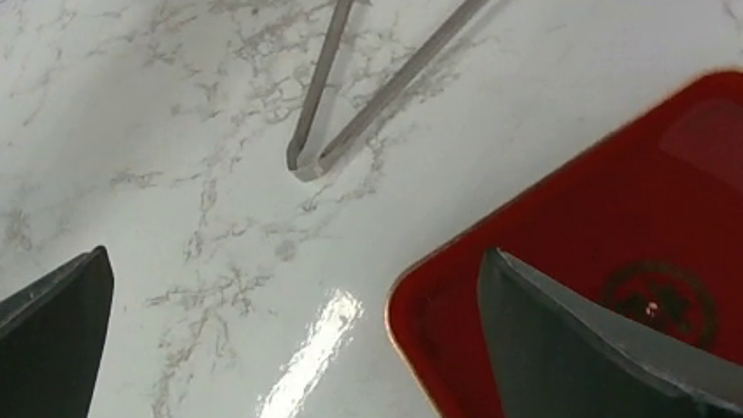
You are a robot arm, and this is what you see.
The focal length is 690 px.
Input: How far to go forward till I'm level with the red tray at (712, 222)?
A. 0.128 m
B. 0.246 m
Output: A
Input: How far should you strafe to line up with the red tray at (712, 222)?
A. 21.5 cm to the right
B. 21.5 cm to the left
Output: A
